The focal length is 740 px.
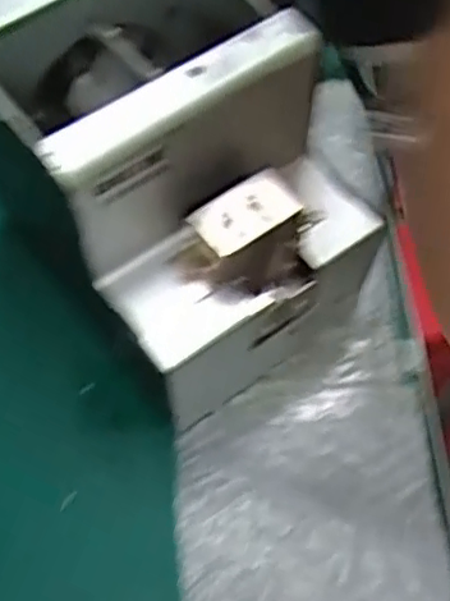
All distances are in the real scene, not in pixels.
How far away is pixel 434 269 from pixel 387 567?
0.137 meters

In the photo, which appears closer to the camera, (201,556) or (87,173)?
(87,173)

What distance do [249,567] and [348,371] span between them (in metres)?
0.118

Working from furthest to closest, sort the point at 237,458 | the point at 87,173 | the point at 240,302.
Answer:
1. the point at 237,458
2. the point at 240,302
3. the point at 87,173

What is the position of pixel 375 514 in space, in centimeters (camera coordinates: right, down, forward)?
(7.0, 10.0, 33.9)

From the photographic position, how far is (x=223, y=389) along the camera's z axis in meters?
0.383

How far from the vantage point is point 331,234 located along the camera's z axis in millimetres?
337

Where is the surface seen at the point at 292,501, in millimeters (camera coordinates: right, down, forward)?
(32, 95, 342)

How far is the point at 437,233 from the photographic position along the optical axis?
0.278 meters

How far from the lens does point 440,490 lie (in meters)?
0.354

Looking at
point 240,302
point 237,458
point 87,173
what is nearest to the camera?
point 87,173

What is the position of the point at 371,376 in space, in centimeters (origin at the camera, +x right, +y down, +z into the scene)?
(7.8, 4.0, 38.9)

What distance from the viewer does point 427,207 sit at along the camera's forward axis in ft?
0.888

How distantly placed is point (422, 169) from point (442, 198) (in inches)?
0.60

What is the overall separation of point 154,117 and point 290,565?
0.667ft

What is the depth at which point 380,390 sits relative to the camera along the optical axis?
384 mm

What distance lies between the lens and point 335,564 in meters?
0.328

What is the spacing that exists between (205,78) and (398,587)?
0.232 metres

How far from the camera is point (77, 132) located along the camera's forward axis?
286 millimetres

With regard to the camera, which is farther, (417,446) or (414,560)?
(417,446)

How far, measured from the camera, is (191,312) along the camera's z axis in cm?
31.7

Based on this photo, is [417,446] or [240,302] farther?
[417,446]

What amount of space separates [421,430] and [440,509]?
1.58 inches
